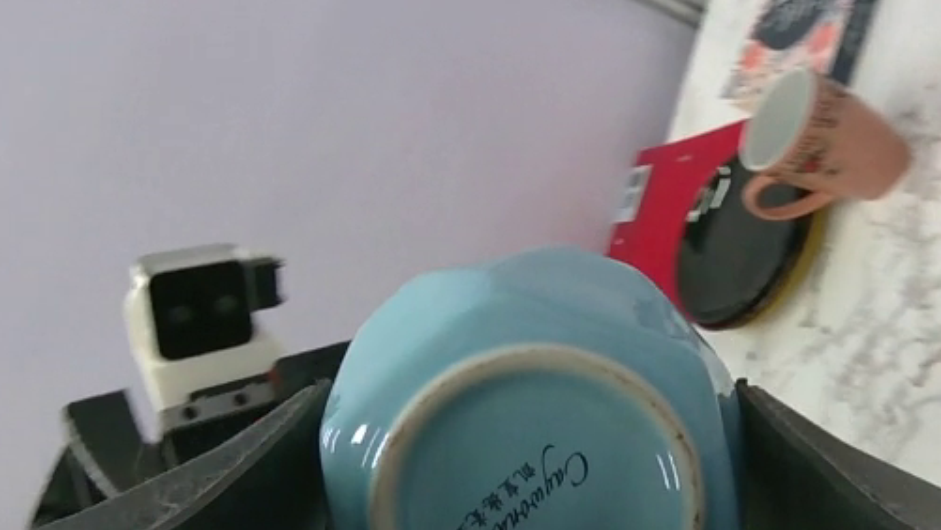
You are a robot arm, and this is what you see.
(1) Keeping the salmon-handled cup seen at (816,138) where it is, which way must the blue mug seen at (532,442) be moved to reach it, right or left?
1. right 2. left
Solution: 1.
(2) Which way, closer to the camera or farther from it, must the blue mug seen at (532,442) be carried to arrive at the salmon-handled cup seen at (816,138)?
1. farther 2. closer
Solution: 1.
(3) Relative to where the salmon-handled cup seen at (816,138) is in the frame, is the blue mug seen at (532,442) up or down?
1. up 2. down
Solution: 2.
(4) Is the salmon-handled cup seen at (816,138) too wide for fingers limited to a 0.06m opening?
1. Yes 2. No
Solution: 1.
